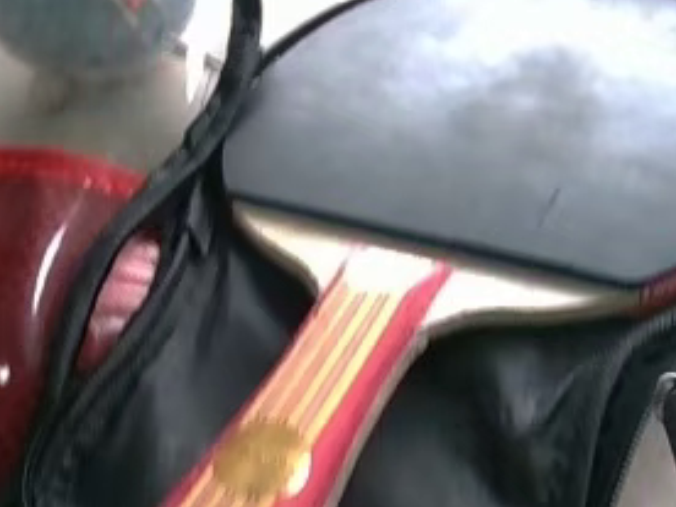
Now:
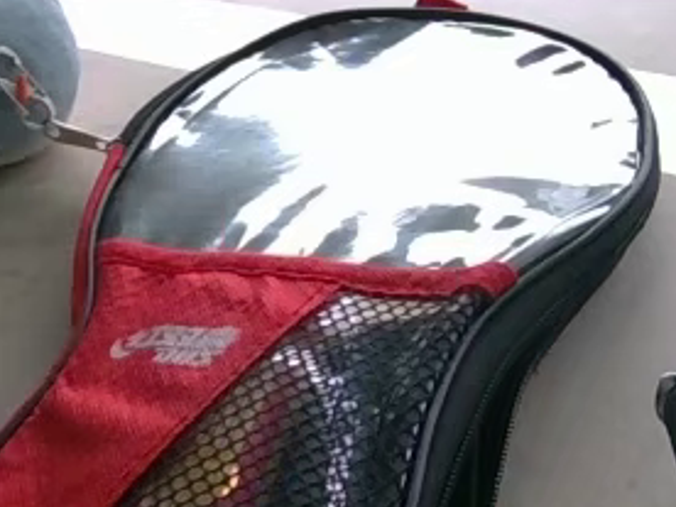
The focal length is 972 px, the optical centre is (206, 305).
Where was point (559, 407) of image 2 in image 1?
out of view
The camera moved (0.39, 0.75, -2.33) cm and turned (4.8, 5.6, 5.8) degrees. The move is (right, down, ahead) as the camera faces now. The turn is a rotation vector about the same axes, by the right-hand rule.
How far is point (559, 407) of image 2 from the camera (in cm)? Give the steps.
Same point in image 1: out of view, so can't triangulate
Estimated depth ≈ 19.7 cm
